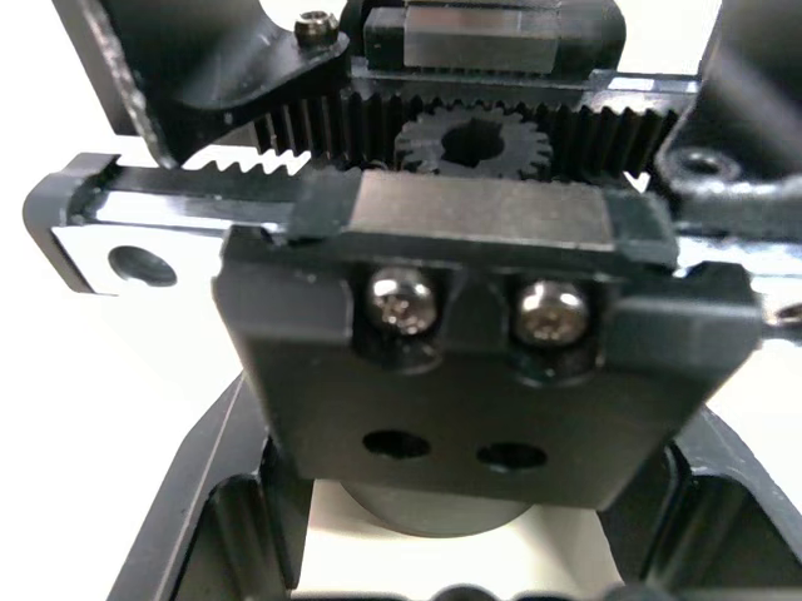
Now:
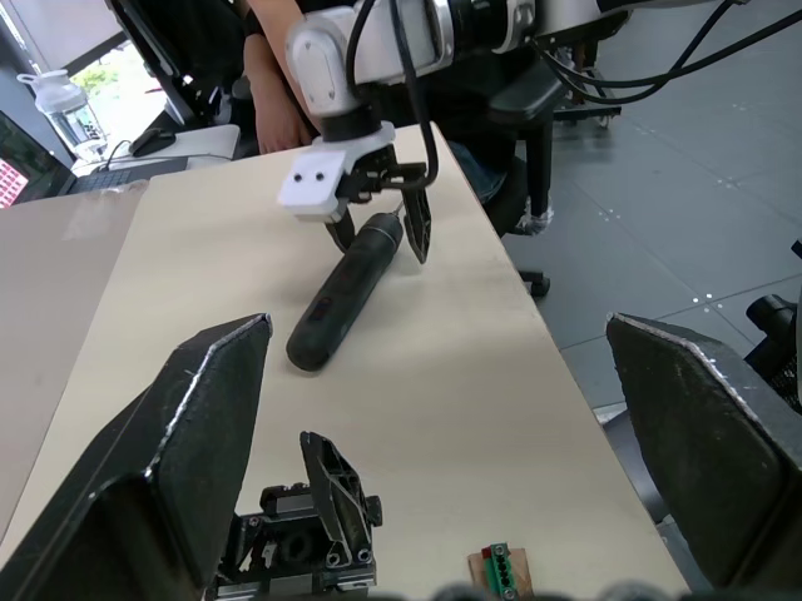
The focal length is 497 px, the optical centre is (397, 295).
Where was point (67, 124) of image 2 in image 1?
out of view
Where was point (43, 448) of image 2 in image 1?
out of view
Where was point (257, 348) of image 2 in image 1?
on the gripper
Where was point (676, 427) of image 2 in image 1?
on the gripper
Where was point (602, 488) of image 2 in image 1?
out of view
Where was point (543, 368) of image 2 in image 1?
out of view
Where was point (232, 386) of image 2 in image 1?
on the gripper
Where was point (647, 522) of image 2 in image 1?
out of view
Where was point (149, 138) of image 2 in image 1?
out of view
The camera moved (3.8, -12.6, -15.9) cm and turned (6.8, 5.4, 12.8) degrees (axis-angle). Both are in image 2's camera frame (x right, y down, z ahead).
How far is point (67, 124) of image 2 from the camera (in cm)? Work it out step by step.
Match in image 1: out of view, so can't triangulate
Depth ≈ 107.3 cm
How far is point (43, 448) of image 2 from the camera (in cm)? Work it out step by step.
Match in image 1: out of view, so can't triangulate
Depth ≈ 35.3 cm
